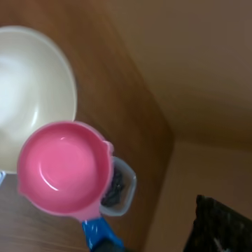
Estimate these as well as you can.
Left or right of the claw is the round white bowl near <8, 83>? In the photo, the round white bowl near <8, 83> is found to the left of the gripper.
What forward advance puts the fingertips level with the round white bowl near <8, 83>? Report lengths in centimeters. In the pointing direction, the distance still to close between the jaws and the round white bowl near <8, 83> is 23.4 cm.
